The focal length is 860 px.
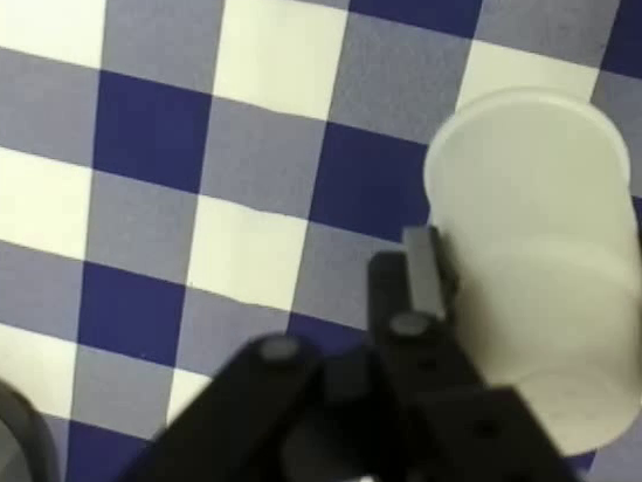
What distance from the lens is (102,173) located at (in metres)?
0.337

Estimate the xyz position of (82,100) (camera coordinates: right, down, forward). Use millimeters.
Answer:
(-89, -53, 326)

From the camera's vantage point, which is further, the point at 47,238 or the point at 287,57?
the point at 47,238

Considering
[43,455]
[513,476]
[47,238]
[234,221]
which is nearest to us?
[513,476]

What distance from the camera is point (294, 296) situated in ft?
1.116

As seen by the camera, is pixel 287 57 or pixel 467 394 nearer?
pixel 467 394

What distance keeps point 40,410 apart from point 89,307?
62 mm

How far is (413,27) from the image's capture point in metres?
0.285

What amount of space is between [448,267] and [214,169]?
7.28 inches

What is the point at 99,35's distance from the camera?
0.314 meters

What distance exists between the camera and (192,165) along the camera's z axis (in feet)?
1.071

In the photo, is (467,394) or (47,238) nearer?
(467,394)

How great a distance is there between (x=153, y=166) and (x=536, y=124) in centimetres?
19.6

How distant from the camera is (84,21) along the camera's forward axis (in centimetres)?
31.3

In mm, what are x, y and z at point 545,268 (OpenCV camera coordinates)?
(36, 4, 135)

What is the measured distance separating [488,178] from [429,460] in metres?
0.069

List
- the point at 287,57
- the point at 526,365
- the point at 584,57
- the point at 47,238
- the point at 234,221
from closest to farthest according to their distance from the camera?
the point at 526,365
the point at 584,57
the point at 287,57
the point at 234,221
the point at 47,238

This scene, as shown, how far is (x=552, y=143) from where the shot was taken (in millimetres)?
161

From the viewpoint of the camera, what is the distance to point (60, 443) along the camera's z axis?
400 mm

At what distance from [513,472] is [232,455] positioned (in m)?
0.032

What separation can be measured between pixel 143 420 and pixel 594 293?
28.5cm

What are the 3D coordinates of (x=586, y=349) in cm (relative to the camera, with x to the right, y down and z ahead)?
(4.1, 1.7, 13.0)

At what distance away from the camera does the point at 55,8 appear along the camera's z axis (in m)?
0.313
